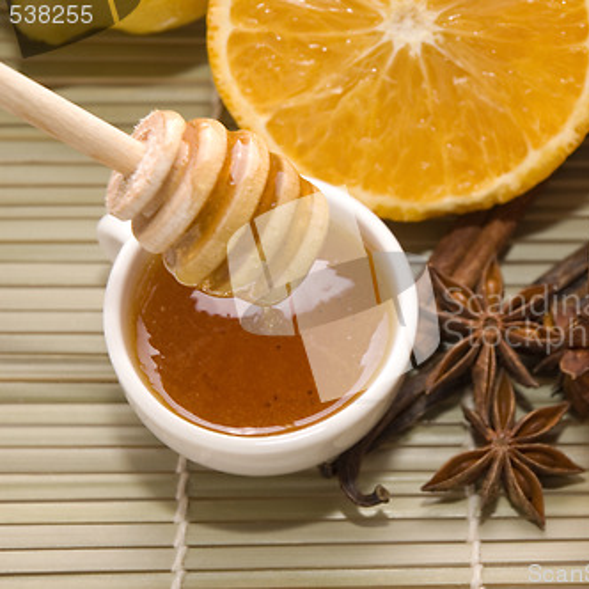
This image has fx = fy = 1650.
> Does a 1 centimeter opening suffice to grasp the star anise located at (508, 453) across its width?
no
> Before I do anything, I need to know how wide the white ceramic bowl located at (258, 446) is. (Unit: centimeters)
about 5.4 centimeters
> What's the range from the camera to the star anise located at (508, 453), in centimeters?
about 31.8 centimeters
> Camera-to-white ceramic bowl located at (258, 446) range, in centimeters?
about 29.6 centimeters
